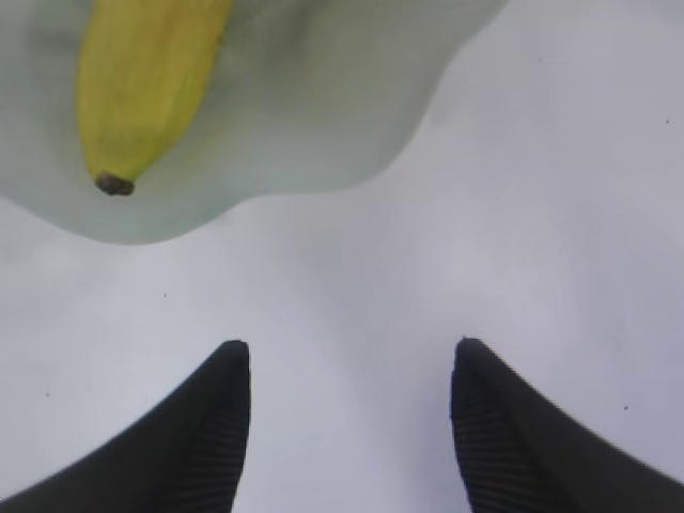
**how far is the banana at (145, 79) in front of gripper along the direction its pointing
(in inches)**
~1.9 inches

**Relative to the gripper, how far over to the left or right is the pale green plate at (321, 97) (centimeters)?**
1.1 centimeters left

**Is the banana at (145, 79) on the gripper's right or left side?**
left

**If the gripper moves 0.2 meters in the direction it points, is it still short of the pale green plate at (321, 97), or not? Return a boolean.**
false

